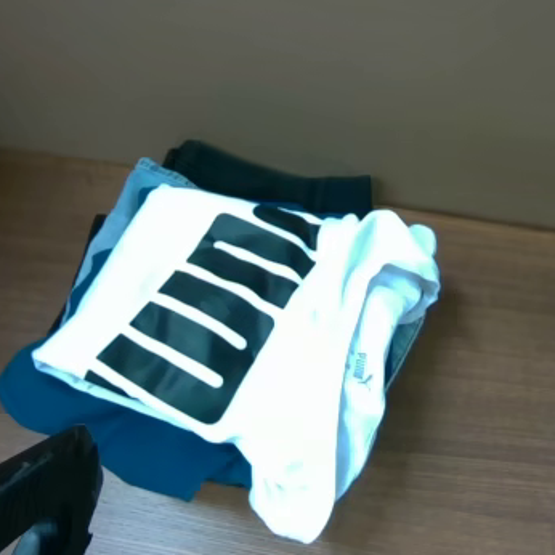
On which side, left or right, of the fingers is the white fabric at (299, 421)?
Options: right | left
left
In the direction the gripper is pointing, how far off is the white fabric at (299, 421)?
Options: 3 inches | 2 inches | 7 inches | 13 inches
7 inches
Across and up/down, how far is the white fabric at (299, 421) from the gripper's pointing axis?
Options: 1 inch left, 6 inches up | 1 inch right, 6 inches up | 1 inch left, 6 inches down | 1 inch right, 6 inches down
1 inch left, 6 inches down
